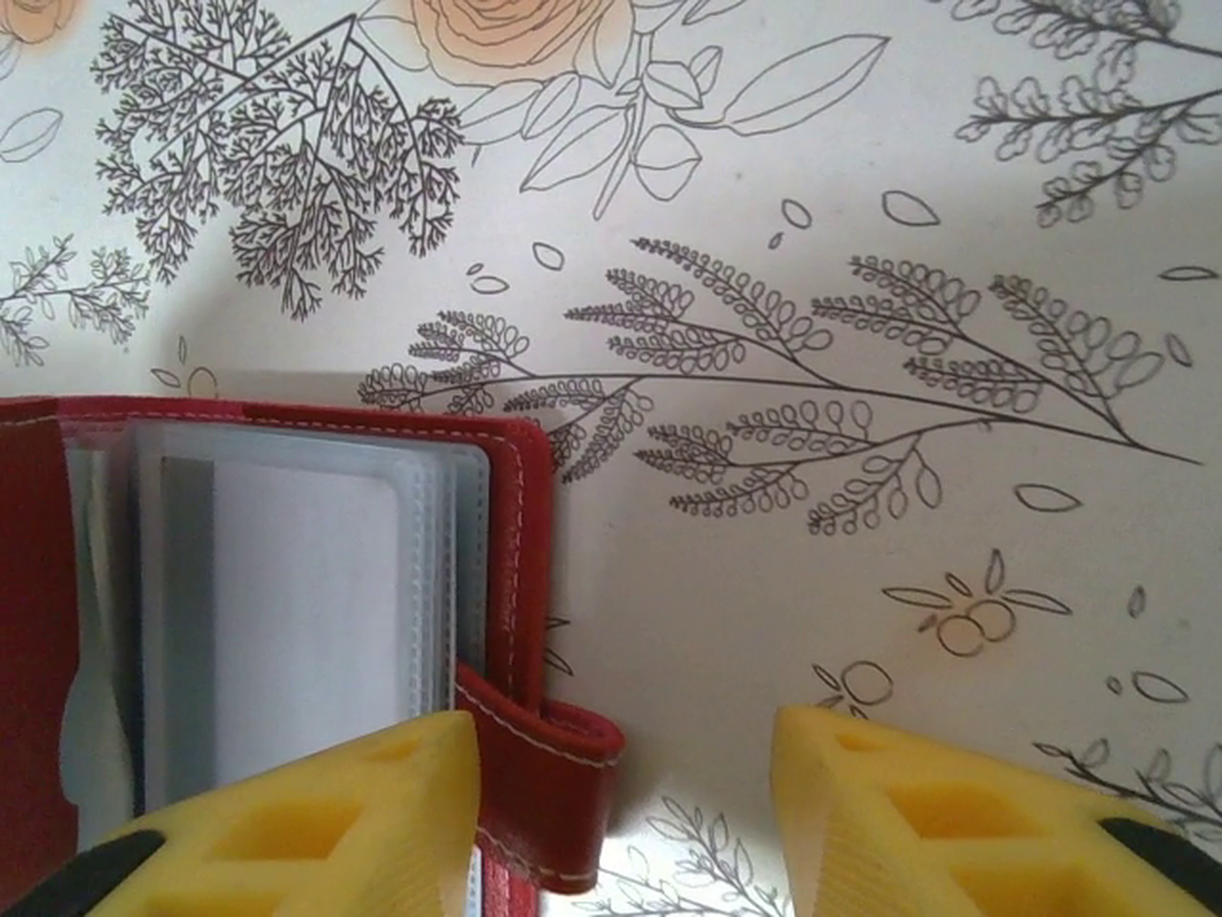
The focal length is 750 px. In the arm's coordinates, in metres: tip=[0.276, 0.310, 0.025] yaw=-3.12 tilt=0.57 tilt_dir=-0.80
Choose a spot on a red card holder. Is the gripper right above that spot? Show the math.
Red card holder: at (548, 755)
Going straight down, the gripper lands at: (658, 711)
Offset right in the image ≈ -0.009 m
Offset up in the image ≈ -0.003 m
Image right, in the arm's axes = (cos(yaw), sin(yaw)) = (cos(-3.12), sin(-3.12)) = (-1.000, -0.022)
Image up, in the arm's axes = (-sin(yaw), cos(yaw)) = (0.022, -1.000)
Move = offset right * image right + offset up * image up = -0.009 * (-1.000, -0.022) + (-0.003) * (0.022, -1.000) = (0.009, 0.003) m
Goal = tip + move = (0.276, 0.310) + (0.009, 0.003) = (0.285, 0.313) m
Length of the move = sqrt(0.009^2 + 0.003^2) = 0.009 m
Lined up (within 0.02 m)? 0.009 < 0.02, so yes
